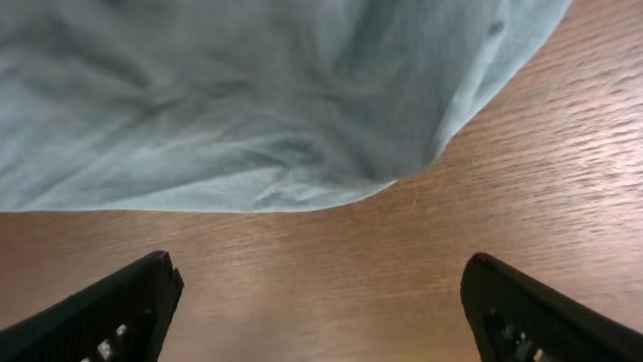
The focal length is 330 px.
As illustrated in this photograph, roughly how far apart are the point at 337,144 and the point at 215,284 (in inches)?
4.55

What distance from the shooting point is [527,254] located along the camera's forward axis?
0.13 meters

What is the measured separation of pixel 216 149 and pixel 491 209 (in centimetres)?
11.4

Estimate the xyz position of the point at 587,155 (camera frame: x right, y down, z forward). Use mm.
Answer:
(88, -9, 109)

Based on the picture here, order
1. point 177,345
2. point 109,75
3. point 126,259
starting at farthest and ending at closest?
point 177,345, point 126,259, point 109,75

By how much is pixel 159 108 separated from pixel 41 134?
75mm

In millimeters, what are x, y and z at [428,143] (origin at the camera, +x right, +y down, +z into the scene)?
(38, -13, 119)

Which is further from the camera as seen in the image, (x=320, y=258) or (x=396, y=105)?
(x=320, y=258)

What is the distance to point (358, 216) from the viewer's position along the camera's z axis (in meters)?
0.14

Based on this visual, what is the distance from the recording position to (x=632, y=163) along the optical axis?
4.21 inches

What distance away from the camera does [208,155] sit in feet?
0.47

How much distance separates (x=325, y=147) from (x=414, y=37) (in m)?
0.05

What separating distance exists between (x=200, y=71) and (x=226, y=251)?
0.09 metres

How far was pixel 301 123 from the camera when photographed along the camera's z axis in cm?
12.6

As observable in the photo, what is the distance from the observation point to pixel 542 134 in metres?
0.11

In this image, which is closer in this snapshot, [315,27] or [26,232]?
[315,27]

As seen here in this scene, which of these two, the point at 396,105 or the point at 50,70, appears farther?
the point at 50,70

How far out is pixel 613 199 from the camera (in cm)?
11.4

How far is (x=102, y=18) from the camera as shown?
0.12 meters

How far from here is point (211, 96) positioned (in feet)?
0.42

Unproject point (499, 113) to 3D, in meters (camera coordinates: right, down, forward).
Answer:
(0.059, -0.022, 0.109)

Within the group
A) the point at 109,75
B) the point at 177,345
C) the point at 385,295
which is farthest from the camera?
the point at 177,345
